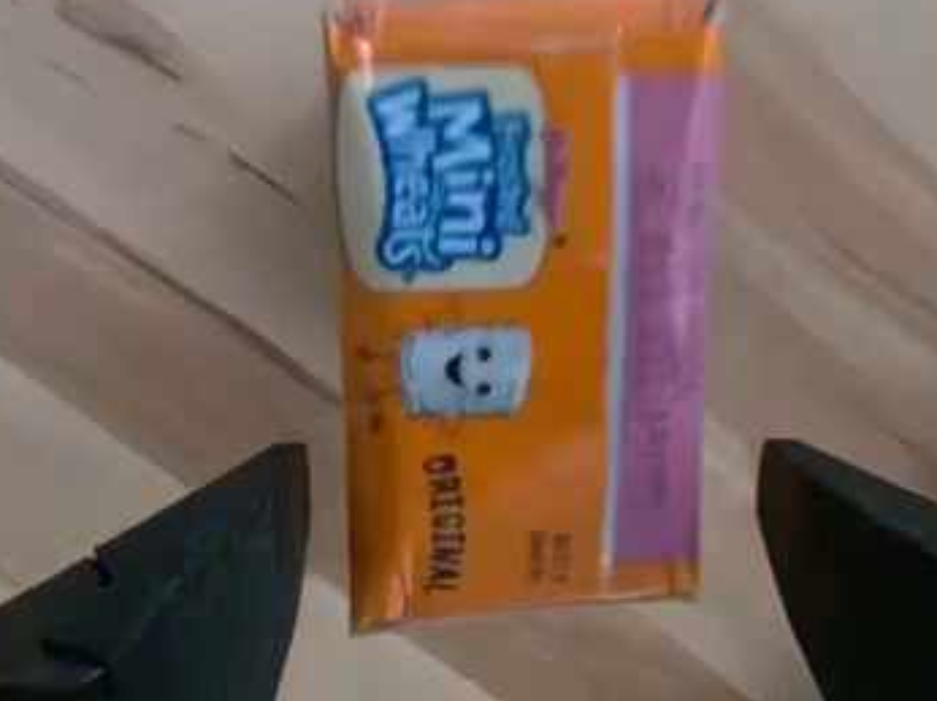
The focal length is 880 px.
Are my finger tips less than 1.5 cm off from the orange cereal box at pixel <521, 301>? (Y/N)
N
